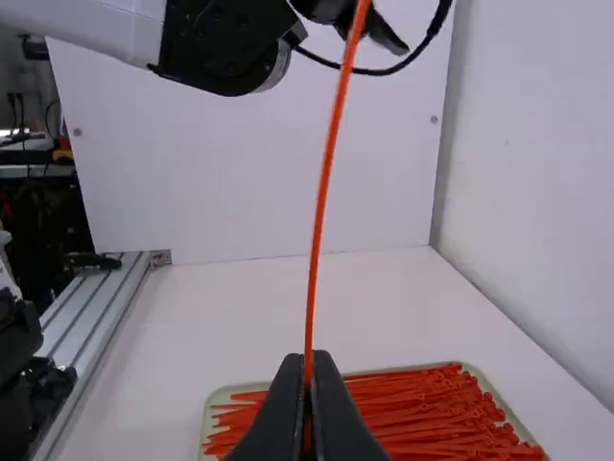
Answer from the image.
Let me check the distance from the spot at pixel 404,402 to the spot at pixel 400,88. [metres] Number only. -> 0.609
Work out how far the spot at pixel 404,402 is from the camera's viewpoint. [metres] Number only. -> 0.466
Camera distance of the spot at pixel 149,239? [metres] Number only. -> 0.818
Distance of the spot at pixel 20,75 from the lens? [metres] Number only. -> 1.669
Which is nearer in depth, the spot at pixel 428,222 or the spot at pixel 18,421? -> spot at pixel 18,421
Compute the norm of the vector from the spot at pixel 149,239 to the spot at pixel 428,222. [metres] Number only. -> 0.646
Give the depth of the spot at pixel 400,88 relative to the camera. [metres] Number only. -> 0.784
